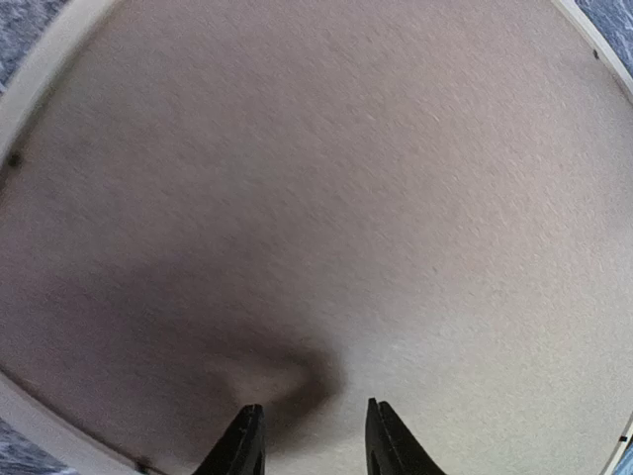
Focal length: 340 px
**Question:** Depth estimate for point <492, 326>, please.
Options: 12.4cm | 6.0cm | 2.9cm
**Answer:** 12.4cm

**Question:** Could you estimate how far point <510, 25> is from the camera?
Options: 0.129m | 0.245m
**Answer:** 0.129m

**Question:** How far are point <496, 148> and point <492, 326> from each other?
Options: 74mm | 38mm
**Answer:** 74mm

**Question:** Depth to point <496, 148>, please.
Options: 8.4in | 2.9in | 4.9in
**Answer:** 4.9in

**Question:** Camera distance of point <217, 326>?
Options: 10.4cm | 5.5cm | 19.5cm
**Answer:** 10.4cm

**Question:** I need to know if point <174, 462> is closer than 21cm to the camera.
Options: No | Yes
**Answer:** Yes

